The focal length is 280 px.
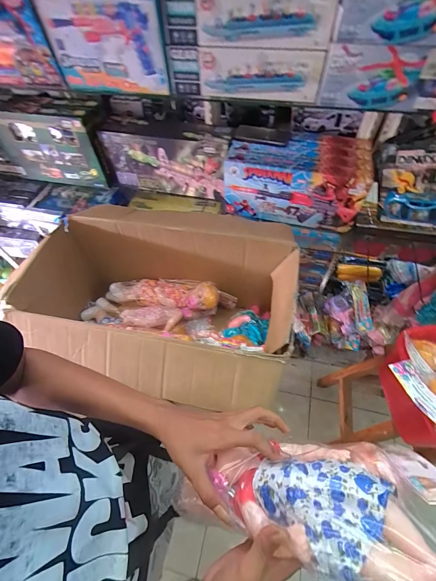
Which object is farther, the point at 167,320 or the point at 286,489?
the point at 167,320

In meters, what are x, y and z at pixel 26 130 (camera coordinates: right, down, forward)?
(-0.641, -0.535, 0.936)

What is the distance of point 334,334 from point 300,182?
0.87m

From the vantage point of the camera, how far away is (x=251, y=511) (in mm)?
333

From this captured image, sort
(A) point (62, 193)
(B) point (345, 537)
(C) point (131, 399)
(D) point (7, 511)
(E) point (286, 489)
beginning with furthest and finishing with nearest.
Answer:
1. (A) point (62, 193)
2. (C) point (131, 399)
3. (E) point (286, 489)
4. (B) point (345, 537)
5. (D) point (7, 511)

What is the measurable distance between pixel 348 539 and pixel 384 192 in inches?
31.14

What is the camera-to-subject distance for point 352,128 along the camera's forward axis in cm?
87.0

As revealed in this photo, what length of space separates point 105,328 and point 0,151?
92.4cm

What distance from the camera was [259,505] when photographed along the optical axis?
33.9 cm

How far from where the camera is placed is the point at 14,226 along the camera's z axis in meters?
1.20

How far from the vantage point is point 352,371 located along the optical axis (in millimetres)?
1122

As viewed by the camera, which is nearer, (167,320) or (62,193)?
(167,320)

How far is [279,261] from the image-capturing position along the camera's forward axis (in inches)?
28.84

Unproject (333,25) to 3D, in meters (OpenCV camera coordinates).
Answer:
(0.185, -0.423, 0.445)

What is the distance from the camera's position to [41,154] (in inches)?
39.24

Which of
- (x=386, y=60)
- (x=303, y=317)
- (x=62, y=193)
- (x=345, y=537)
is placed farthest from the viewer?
(x=303, y=317)

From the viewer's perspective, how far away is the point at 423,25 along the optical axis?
1.361 ft

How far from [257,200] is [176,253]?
30.9cm

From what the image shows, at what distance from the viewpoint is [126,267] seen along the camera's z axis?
898 mm

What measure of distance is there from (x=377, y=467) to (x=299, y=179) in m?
0.69

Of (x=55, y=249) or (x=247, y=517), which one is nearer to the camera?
(x=247, y=517)

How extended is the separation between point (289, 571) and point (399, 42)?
29.25 inches

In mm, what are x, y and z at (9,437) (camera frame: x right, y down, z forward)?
(-191, 135, 255)
